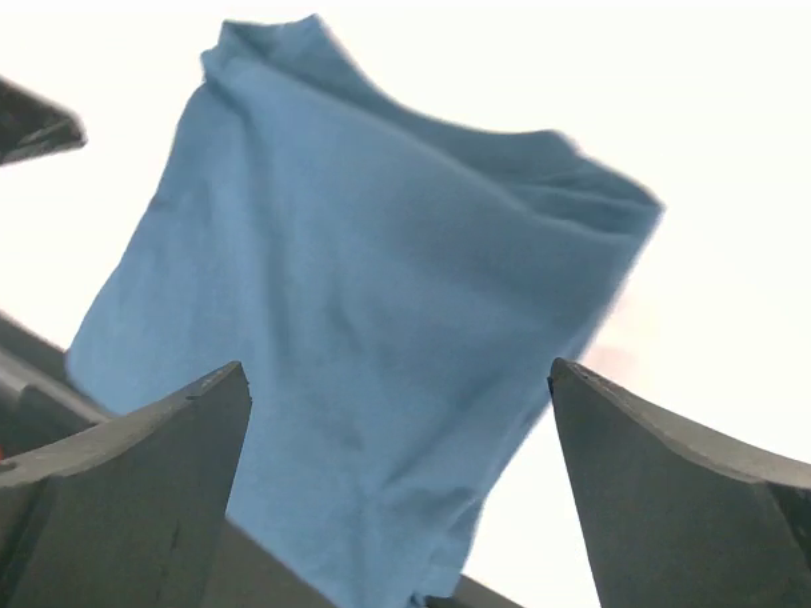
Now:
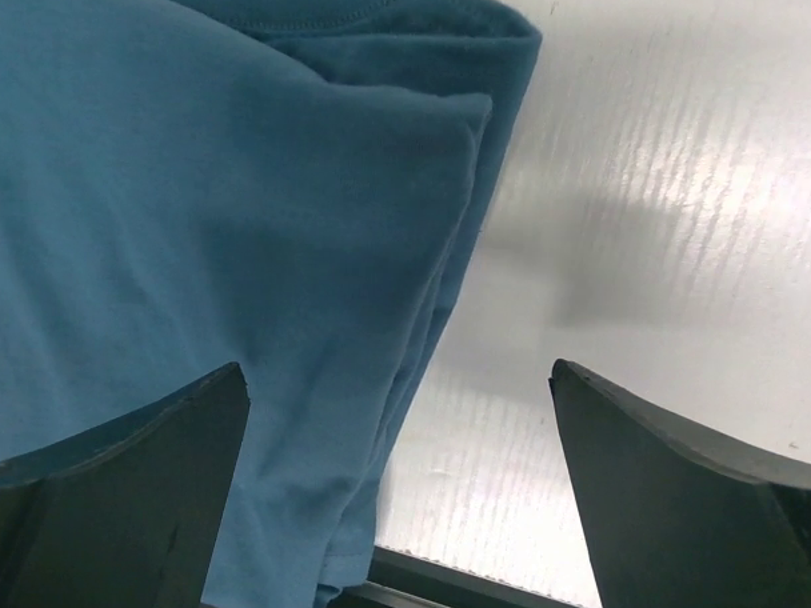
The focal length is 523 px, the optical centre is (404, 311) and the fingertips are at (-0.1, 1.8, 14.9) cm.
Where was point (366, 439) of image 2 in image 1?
[492, 458]
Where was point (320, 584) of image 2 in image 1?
[417, 587]
